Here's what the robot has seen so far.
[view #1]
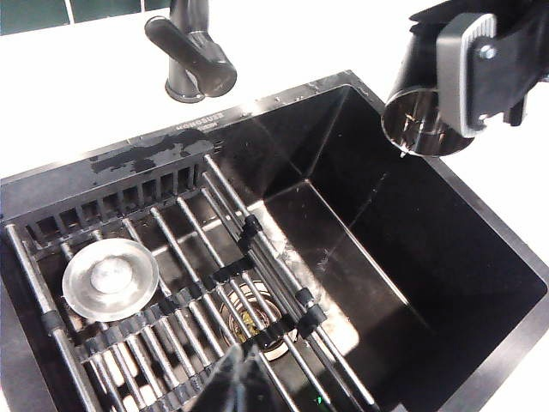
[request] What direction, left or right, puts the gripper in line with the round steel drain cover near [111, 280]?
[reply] left
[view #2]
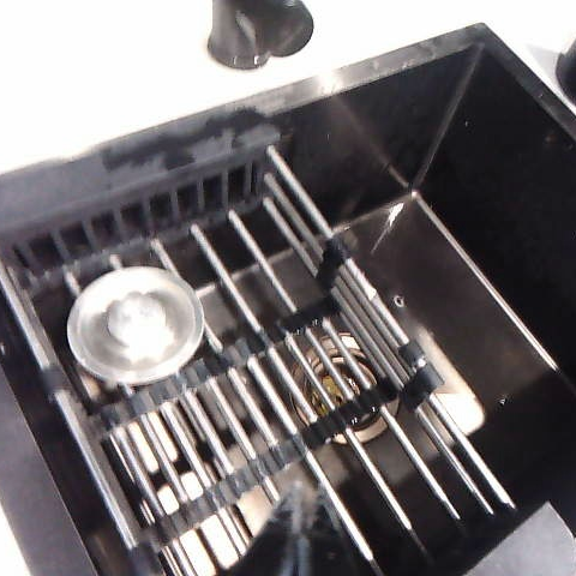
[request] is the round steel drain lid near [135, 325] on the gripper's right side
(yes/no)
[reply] no
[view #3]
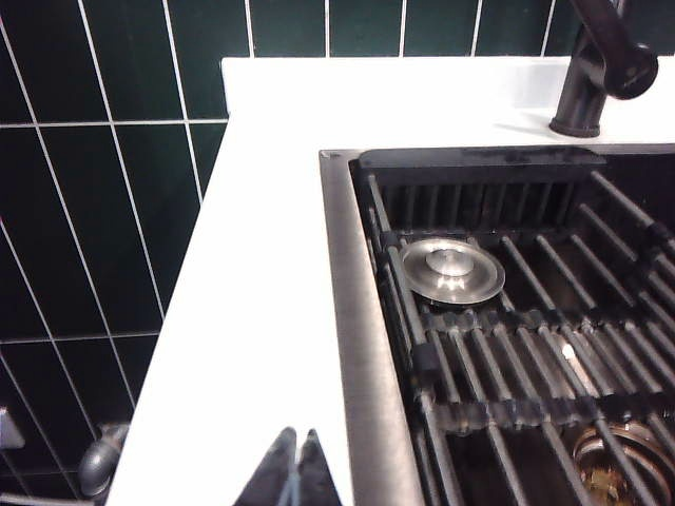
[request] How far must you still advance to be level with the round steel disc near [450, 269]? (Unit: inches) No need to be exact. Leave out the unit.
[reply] 10
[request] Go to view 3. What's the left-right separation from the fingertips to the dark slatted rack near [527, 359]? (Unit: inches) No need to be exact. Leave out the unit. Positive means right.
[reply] 5
